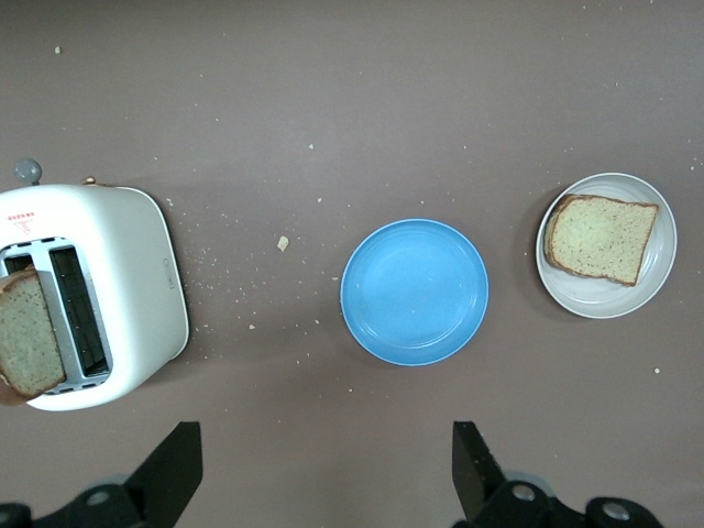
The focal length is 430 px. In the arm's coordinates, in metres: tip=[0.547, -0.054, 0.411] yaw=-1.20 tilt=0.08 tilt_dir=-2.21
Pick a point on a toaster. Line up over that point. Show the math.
Toaster: at (96, 242)
Going straight down, the gripper lands at: (334, 267)
Offset right in the image ≈ -0.225 m
Offset up in the image ≈ 0.055 m
Image right, in the arm's axes = (cos(yaw), sin(yaw)) = (cos(-1.20), sin(-1.20)) = (0.362, -0.932)
Image up, in the arm's axes = (-sin(yaw), cos(yaw)) = (0.932, 0.362)
Move = offset right * image right + offset up * image up = -0.225 * (0.362, -0.932) + 0.055 * (0.932, 0.362) = (-0.030, 0.230) m
Goal = tip + move = (0.547, -0.054) + (-0.030, 0.230) = (0.517, 0.176) m
Distance to move = sqrt((-0.030)^2 + 0.230^2) = 0.232 m
Lined up already (within 0.02 m)? 0.232 >= 0.02, so no
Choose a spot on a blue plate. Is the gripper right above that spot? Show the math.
Blue plate: at (414, 290)
Going straight down, the gripper lands at: (334, 267)
Offset right in the image ≈ 0.107 m
Offset up in the image ≈ -0.035 m
Image right, in the arm's axes = (cos(yaw), sin(yaw)) = (cos(-1.20), sin(-1.20)) = (0.362, -0.932)
Image up, in the arm's axes = (-sin(yaw), cos(yaw)) = (0.932, 0.362)
Move = offset right * image right + offset up * image up = 0.107 * (0.362, -0.932) + (-0.035) * (0.932, 0.362) = (0.006, -0.112) m
Goal = tip + move = (0.547, -0.054) + (0.006, -0.112) = (0.553, -0.166) m
Distance to move = sqrt(0.006^2 + (-0.112)^2) = 0.112 m
Lined up (within 0.02 m)? 0.112 >= 0.02, so no
